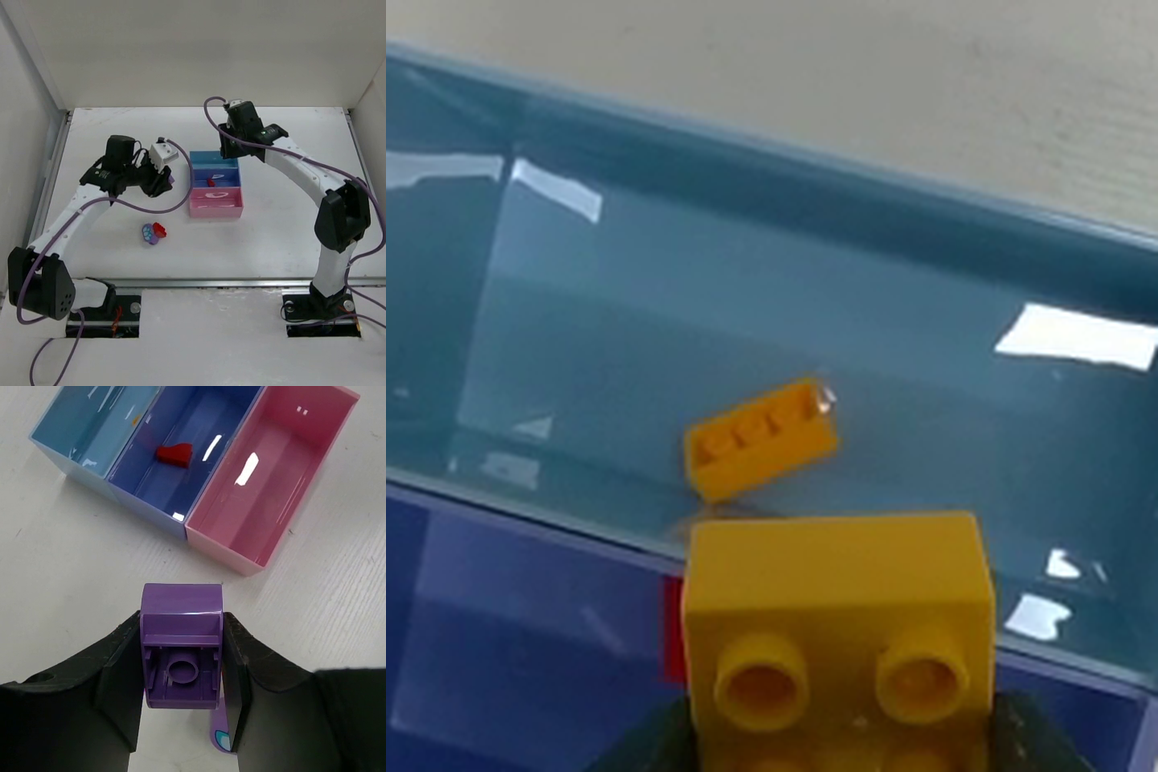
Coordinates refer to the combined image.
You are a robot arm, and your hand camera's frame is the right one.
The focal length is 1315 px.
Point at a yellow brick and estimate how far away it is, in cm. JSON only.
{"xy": [841, 683], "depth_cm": 13.4}
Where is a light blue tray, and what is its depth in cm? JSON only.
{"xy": [825, 312], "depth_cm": 28.9}
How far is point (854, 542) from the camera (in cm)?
14.0
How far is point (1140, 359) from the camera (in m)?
0.285
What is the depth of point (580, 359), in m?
0.295
